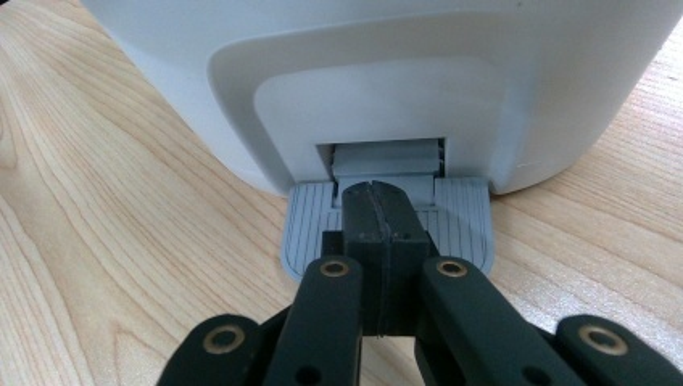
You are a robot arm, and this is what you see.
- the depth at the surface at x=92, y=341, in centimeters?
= 12.6
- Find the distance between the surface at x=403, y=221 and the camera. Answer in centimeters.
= 8.4
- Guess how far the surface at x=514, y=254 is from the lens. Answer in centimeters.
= 11.1
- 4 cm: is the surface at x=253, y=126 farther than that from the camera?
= yes
